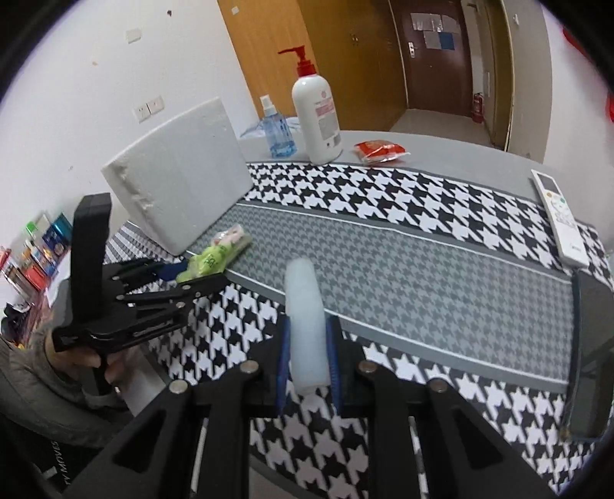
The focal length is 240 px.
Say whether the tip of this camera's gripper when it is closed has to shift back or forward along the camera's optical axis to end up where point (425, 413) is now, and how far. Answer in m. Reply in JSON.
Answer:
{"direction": "back", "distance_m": 0.073}

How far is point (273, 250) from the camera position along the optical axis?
0.25 metres

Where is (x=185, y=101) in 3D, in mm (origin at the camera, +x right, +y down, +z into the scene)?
(-719, -946, 1010)

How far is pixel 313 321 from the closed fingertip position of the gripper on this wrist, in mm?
10

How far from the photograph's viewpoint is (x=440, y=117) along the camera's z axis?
2.41 m

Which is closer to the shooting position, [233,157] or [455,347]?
[455,347]

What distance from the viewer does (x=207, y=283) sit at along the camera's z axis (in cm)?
20.9

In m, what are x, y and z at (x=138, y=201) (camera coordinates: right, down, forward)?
(-0.198, -0.070, 0.217)

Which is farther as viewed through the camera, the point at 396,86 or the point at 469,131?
the point at 396,86

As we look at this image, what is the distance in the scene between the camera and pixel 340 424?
124mm

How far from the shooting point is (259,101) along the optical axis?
1400 millimetres

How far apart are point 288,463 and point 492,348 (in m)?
0.16

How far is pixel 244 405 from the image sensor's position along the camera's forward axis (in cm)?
6.1

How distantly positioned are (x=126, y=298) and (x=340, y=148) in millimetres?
370

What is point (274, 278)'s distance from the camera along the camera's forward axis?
222 millimetres

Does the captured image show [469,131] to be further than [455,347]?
Yes

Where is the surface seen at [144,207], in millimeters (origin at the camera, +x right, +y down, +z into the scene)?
(-193, -64, 225)

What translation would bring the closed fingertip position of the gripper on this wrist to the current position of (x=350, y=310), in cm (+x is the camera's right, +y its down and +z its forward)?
(3.2, 0.2, 5.1)

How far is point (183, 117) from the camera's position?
22.1cm

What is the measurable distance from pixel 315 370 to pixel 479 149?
439 millimetres

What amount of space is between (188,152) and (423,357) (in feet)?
1.07

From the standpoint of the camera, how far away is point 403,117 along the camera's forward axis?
253.8cm

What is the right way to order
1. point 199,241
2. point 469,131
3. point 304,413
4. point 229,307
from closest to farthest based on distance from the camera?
point 304,413, point 229,307, point 199,241, point 469,131

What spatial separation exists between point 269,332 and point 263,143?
0.49m

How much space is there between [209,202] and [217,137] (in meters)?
0.09

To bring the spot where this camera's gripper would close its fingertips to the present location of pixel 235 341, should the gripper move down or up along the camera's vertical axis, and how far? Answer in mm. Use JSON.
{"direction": "down", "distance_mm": 31}

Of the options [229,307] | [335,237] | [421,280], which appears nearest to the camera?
[421,280]
